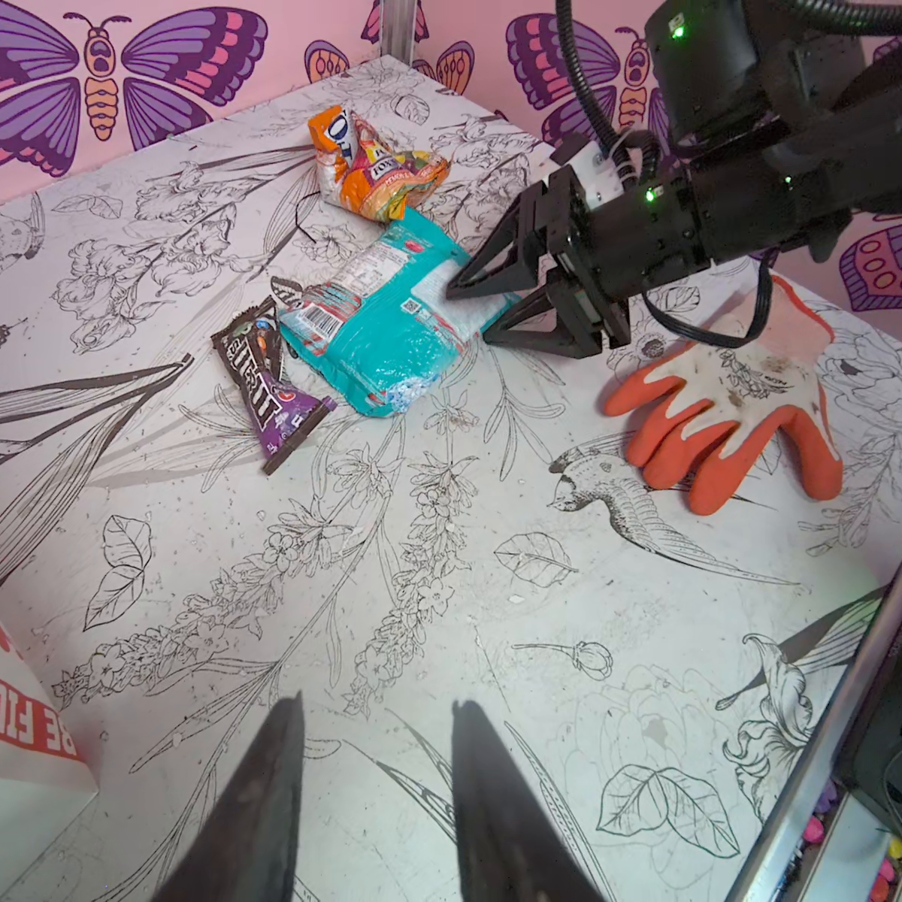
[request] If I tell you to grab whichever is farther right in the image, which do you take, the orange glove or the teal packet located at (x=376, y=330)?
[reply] The orange glove
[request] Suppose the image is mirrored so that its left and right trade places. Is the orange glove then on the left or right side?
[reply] Left
